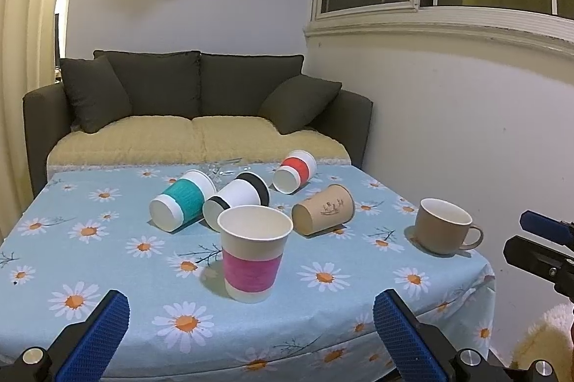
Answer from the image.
Q: In an unmirrored copy of the camera image, which side of the beige mug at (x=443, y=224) would the brown cup at (x=329, y=209) appear on: left or right?
[A] left
[B] right
A: [A]
Q: If a caption for this image read 'the teal-banded cup at (x=178, y=206) is on the right, the brown cup at (x=329, y=209) is on the left', would the caption contain an error?
[A] yes
[B] no
A: [A]
Q: To line the beige mug up vertically with the teal-banded cup at (x=178, y=206) in the picture, must the beige mug slide to the left?
[A] no
[B] yes
A: [B]
